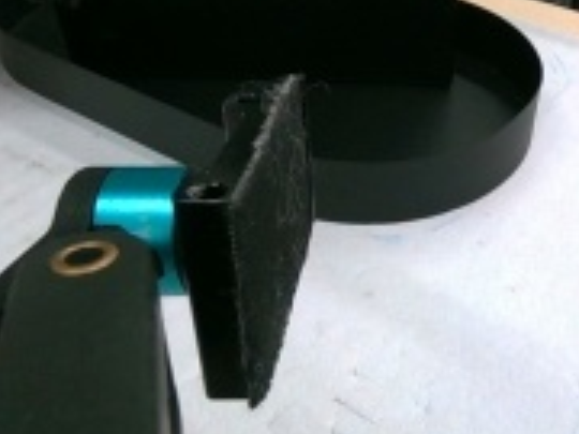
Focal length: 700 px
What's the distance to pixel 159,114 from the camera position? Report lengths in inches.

11.5 inches.

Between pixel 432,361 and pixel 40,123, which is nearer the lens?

Pixel 432,361.

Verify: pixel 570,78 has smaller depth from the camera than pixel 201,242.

No.

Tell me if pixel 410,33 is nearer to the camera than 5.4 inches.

No.

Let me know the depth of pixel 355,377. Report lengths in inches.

8.6 inches.

